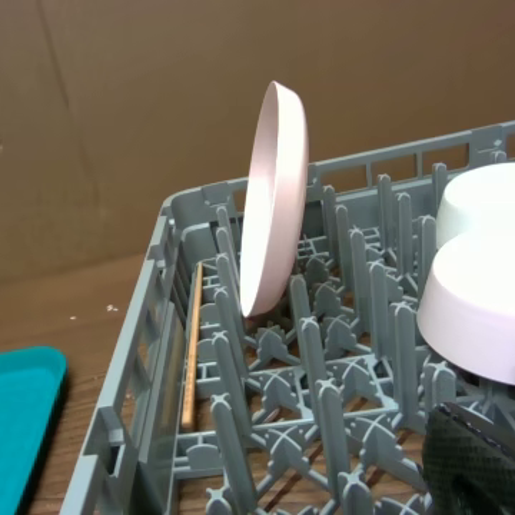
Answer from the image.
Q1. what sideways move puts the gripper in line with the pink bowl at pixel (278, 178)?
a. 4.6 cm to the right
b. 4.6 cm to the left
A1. a

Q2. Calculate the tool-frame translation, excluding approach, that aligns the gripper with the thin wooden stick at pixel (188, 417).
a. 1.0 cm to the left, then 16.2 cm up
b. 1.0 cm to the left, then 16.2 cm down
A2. b

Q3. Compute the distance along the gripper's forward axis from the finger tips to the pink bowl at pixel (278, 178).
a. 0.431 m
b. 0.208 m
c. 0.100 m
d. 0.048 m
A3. b

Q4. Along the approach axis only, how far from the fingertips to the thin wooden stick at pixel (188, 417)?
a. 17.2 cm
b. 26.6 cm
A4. a

